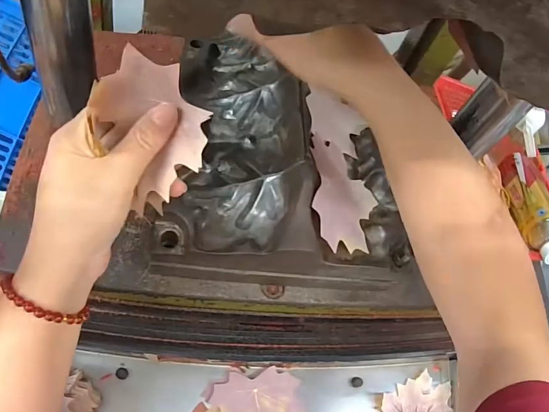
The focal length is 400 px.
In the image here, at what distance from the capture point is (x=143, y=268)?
0.30m

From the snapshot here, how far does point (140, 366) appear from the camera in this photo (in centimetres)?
36.1

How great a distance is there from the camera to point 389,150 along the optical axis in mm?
242

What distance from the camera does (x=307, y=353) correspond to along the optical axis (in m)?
0.37

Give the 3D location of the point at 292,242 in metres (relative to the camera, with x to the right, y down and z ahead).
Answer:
(0.012, 0.024, 0.261)

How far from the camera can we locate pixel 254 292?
1.033 ft

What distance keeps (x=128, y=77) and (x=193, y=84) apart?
0.416 feet

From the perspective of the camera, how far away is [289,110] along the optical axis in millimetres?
303

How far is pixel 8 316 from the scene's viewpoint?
172 mm

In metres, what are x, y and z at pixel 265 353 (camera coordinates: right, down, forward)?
(-0.007, 0.138, 0.356)

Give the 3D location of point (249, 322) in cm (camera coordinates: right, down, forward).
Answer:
(-2.2, 10.6, 35.1)

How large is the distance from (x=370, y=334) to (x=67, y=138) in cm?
32.2

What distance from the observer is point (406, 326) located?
38.1 centimetres

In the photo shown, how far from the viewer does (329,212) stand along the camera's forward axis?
0.28 meters

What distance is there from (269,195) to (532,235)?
43.4 cm
